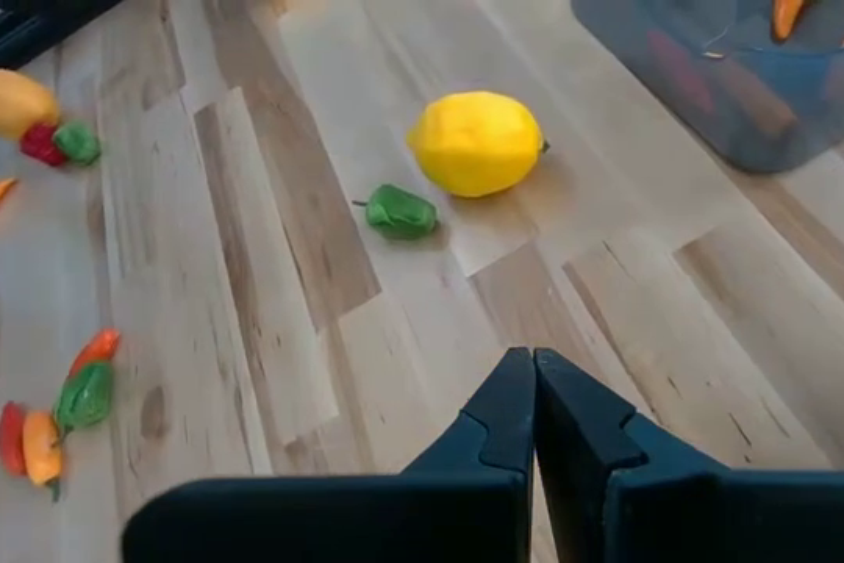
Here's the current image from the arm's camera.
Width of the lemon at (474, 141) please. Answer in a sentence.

The estimated width of the lemon at (474, 141) is 6.0 cm.

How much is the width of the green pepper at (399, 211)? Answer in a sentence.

Width-wise, the green pepper at (399, 211) comes in at 2.6 cm.

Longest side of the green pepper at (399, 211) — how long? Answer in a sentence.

The longest measurement of the green pepper at (399, 211) is around 4.1 cm.

